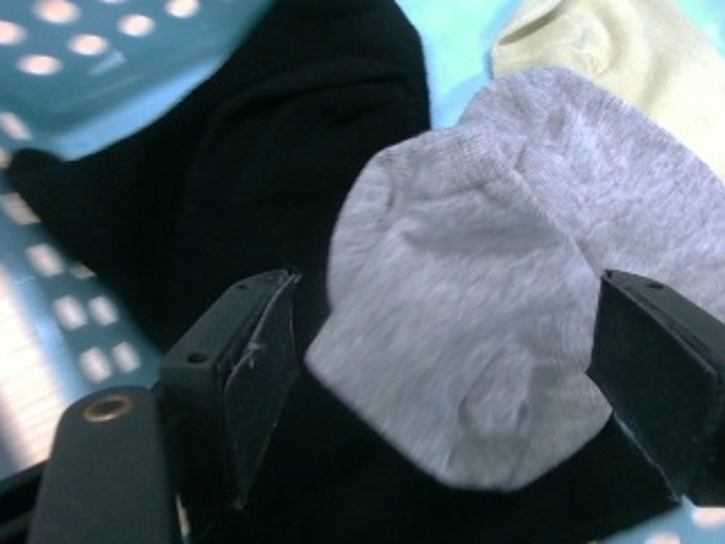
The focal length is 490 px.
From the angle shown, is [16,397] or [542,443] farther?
[542,443]

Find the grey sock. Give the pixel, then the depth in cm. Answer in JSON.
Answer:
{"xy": [506, 261], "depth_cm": 14.1}

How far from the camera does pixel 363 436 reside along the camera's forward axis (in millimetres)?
158

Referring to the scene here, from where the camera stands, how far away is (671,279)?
0.519ft

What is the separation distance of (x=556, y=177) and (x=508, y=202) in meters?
0.031

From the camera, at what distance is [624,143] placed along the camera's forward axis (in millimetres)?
164

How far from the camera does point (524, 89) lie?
16.3 centimetres

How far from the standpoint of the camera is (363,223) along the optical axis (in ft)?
0.486

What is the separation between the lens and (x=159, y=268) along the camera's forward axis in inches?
5.81

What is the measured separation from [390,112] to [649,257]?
9.8cm

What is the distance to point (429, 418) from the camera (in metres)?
0.142

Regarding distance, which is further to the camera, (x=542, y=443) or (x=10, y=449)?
(x=542, y=443)

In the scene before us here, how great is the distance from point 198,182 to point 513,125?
0.336 ft

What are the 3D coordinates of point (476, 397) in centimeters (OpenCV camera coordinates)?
(3.4, 3.8, 14.5)

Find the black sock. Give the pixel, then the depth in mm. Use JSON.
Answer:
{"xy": [257, 180], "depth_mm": 154}

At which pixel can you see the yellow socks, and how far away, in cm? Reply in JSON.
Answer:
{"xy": [685, 103], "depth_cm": 16.9}

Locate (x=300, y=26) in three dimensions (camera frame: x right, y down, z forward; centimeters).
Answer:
(-2.0, -8.0, 16.1)

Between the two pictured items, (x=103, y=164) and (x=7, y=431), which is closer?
(x=7, y=431)

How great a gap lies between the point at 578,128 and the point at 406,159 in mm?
66

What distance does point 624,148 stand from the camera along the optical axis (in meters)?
0.164
